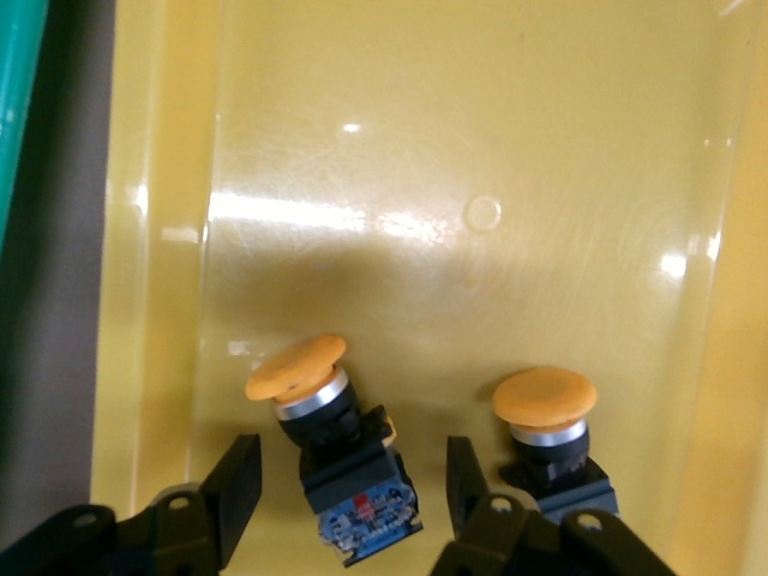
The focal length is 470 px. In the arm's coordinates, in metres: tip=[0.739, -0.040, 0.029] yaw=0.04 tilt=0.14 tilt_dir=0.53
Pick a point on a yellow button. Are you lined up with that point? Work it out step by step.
Yellow button: at (330, 450)
Going straight down, the gripper lands at: (355, 455)
Gap right in the picture ≈ -0.009 m
Gap up in the picture ≈ 0.001 m
Picture right, in the arm's axes = (cos(yaw), sin(yaw)) = (cos(0.04), sin(0.04)) = (0.999, 0.040)
Picture up, in the arm's axes = (-sin(yaw), cos(yaw)) = (-0.040, 0.999)
Move = gap right · picture right + gap up · picture up = -0.009 · (0.999, 0.040) + 0.001 · (-0.040, 0.999) = (-0.009, 0.001) m
Goal = tip + move = (0.739, -0.040) + (-0.009, 0.001) = (0.730, -0.039) m
Length of the move = √((-0.009)² + 0.001²) = 0.009 m
Lined up (within 0.02 m)? 0.009 < 0.02, so yes
